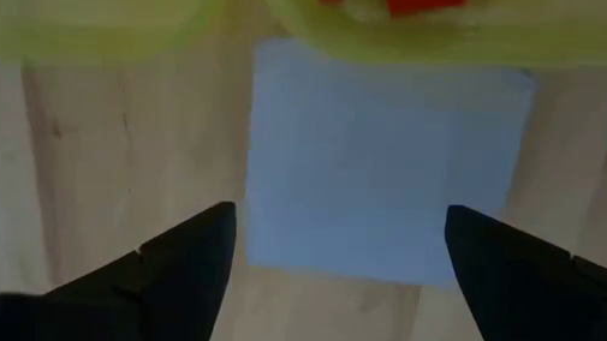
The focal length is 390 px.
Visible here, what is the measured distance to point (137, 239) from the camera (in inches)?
5.42

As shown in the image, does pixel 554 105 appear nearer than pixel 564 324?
No

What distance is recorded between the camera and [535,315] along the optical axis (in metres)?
0.072

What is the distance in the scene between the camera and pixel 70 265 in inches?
5.69

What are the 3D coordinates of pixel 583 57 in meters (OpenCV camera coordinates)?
(0.076, -0.031, 0.102)

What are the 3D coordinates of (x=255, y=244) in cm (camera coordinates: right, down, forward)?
(-1.6, 2.4, 13.0)

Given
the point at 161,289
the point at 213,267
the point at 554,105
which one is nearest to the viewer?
the point at 161,289

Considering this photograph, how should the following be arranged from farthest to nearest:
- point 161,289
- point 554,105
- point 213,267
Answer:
point 554,105, point 213,267, point 161,289

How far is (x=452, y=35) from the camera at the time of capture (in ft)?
0.334

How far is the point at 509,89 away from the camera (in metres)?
0.107

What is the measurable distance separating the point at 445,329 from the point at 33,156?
153mm

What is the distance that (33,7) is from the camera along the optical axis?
0.373 feet

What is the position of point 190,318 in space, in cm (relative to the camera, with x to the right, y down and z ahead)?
(-2.2, 2.9, 7.7)

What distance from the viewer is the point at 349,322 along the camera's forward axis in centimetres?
14.0

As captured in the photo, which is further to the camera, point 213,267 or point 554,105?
point 554,105

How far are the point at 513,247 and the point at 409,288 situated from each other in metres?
0.061

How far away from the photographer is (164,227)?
135 mm

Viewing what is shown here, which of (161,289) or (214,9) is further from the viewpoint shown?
(214,9)

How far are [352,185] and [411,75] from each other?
0.038 m

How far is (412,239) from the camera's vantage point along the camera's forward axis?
12.6 centimetres

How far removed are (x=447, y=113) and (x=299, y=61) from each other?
0.045 metres

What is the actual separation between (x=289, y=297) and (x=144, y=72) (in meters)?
0.089

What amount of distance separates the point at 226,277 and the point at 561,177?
10.2cm
